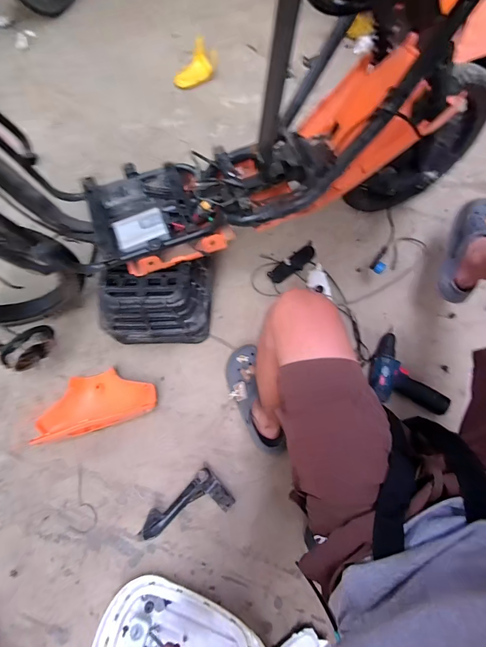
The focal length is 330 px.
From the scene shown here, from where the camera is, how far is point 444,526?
36.8 centimetres

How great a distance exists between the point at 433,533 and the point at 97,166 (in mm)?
1359

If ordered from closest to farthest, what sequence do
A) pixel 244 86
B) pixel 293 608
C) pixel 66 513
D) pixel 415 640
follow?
pixel 415 640, pixel 293 608, pixel 66 513, pixel 244 86

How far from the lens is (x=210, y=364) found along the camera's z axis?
0.90 meters

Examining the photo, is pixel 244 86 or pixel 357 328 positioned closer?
pixel 357 328

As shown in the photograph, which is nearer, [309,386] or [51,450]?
[309,386]

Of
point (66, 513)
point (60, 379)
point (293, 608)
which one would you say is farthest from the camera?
point (60, 379)

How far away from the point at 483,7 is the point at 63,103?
1.48 meters

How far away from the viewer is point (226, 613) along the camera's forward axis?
2.258ft

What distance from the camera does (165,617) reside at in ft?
2.31

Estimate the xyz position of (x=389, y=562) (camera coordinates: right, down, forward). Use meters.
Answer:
(0.161, 0.262, 0.365)

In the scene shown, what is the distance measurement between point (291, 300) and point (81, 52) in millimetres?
1275

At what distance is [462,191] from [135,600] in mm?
1381

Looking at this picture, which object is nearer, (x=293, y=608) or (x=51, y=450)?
(x=293, y=608)

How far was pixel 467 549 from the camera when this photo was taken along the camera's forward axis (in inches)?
13.05

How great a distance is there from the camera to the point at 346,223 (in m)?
1.02

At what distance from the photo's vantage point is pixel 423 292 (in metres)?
0.93

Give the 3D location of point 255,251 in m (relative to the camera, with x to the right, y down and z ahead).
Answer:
(0.038, -0.213, 0.988)

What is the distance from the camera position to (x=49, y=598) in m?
0.74

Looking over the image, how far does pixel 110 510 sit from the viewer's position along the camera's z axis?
0.79 metres

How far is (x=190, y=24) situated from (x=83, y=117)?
1.906 feet

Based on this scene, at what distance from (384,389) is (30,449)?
2.930ft

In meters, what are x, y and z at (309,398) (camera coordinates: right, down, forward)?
(0.094, 0.106, 0.469)
